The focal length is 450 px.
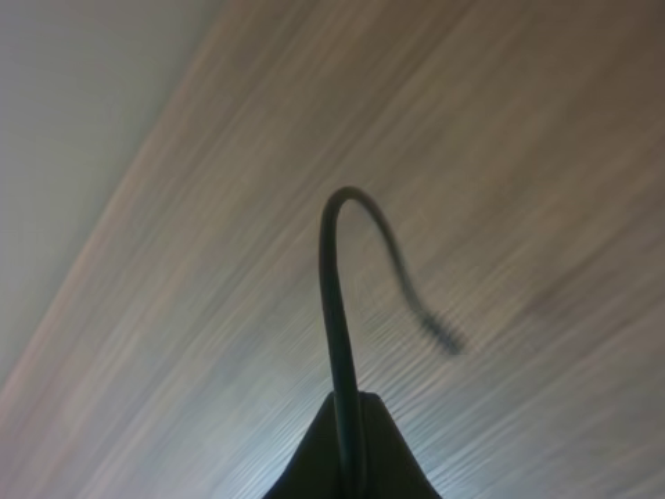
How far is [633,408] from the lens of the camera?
16.1 cm

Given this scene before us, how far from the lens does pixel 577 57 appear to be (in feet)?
0.648

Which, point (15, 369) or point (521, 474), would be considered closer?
point (521, 474)

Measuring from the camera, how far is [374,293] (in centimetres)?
24.7

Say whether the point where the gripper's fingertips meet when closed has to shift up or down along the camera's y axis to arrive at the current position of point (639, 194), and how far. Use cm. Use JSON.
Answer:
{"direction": "up", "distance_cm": 5.7}

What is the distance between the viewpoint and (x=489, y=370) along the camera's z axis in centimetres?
19.8

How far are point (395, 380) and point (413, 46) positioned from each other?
190mm

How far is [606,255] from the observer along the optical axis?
176 mm

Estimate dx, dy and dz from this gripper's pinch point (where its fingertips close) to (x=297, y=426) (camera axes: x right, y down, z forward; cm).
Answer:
(-2.5, 6.9, 17.0)

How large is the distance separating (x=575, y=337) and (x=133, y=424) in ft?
1.149

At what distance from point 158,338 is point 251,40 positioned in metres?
0.258

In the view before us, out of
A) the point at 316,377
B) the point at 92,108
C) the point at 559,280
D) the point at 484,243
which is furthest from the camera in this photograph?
the point at 92,108

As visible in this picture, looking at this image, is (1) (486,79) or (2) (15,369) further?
(2) (15,369)

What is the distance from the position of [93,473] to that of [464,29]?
0.458m

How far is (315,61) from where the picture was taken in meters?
0.316

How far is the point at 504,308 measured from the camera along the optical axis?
19.9cm

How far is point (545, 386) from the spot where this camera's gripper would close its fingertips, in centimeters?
12.3

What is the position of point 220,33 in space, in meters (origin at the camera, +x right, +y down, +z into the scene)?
(-0.100, -0.194, 0.408)

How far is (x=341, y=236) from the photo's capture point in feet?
0.884

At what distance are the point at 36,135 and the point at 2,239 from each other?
13.0cm

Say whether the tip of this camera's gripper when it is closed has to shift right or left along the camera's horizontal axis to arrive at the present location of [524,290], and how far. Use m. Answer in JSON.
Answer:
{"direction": "right", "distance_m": 0.080}

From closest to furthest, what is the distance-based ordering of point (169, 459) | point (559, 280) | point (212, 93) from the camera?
point (559, 280) < point (169, 459) < point (212, 93)

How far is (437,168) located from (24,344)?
0.581 metres

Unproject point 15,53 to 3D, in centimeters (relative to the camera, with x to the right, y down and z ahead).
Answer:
(-26.0, -16.2, 38.1)

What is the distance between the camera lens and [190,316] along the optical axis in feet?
1.169

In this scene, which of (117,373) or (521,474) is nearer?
(521,474)

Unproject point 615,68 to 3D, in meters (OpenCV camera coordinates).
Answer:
(0.122, -0.078, 0.186)
